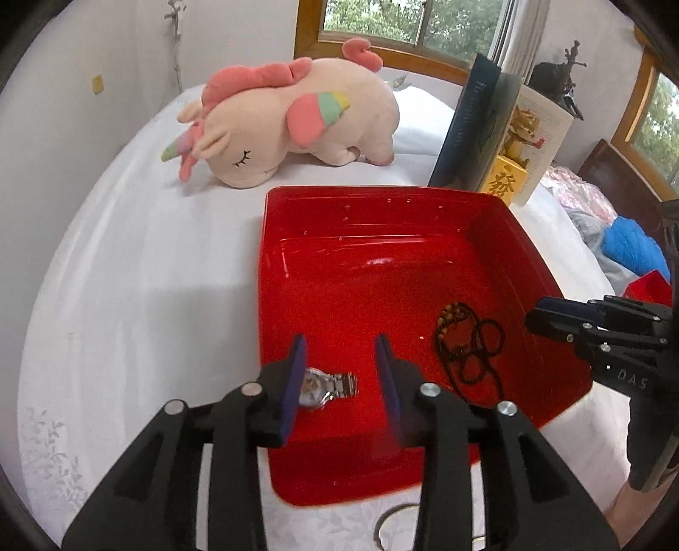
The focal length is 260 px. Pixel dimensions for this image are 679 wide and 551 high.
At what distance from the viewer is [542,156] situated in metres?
0.281

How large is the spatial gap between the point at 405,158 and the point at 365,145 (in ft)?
0.338

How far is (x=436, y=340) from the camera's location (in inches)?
8.43

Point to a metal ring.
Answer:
(394, 527)

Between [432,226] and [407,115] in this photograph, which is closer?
[432,226]

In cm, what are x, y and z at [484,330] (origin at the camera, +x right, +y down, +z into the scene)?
(14.0, 5.0, 22.2)

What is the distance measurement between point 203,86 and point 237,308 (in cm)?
98.4

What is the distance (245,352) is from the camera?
0.192 metres

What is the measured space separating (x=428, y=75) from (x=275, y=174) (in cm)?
178.5

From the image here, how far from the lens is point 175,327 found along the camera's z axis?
0.195m

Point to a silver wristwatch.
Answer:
(324, 386)

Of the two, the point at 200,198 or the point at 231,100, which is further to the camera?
the point at 200,198

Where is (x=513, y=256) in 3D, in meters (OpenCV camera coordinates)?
(0.182, -0.024, 0.230)

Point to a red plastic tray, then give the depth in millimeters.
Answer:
(382, 211), 249 millimeters

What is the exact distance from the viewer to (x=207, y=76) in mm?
1049

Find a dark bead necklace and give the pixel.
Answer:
(469, 346)

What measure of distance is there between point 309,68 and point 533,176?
1.260ft

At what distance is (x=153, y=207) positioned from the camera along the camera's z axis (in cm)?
27.8

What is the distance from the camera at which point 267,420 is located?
0.224 ft

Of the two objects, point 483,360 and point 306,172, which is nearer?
point 483,360

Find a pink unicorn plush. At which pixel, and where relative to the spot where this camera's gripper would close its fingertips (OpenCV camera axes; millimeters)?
(288, 123), offset (-54, -198, 105)

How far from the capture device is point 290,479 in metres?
0.138
